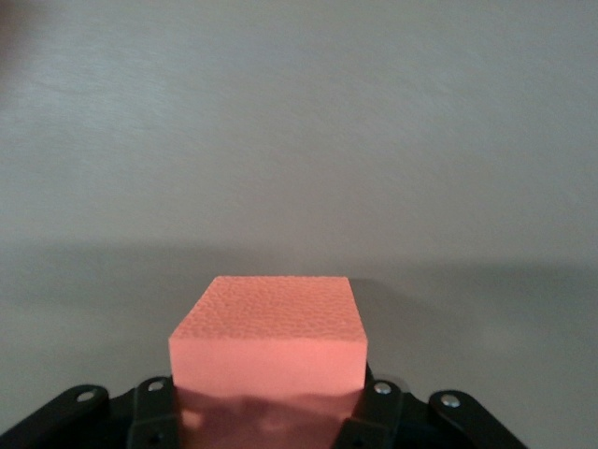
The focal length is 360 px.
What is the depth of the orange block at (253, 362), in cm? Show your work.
True span ≈ 6.2 cm
Endpoints: (171, 362), (364, 362)
Span in the image = 364 - 171 = 193 px
Depth = focal length * true span / span in the image = 360 * 6.2 / 193 = 11.6 cm
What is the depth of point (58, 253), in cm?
18.5
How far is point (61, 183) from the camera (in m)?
0.18
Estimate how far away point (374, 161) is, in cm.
17.6
